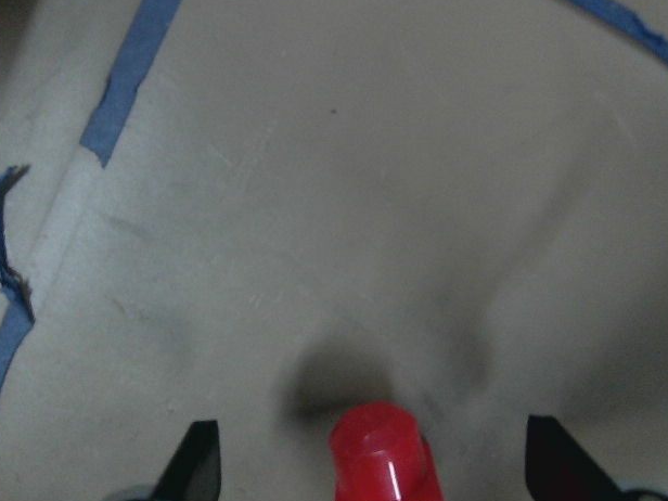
dist the spot at pixel (279,221) to the spot at pixel (473,388) (centimeters)?
8.1 centimetres.

Measure how far the spot at pixel (325,420) and the spot at pixel (631,29) are from each other. Give it in centimeters.
14.8 centimetres.

Is a red block in the frame? Answer yes or no.
Yes.

